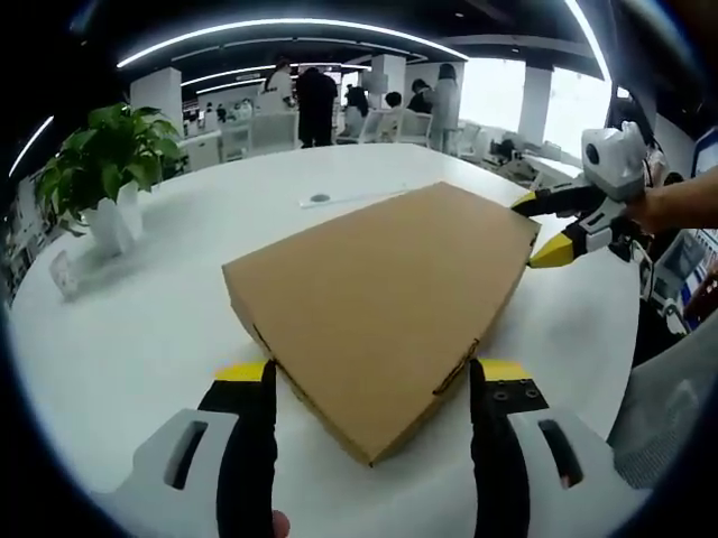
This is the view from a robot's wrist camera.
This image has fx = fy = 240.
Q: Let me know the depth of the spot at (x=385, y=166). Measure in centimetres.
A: 69.7 cm
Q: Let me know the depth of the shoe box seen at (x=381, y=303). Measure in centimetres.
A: 13.4 cm
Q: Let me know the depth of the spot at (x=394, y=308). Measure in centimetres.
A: 13.1 cm
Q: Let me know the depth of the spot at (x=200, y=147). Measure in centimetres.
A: 210.5 cm
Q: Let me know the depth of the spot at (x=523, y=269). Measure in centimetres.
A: 18.0 cm
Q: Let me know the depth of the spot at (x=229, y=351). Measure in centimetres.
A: 18.8 cm
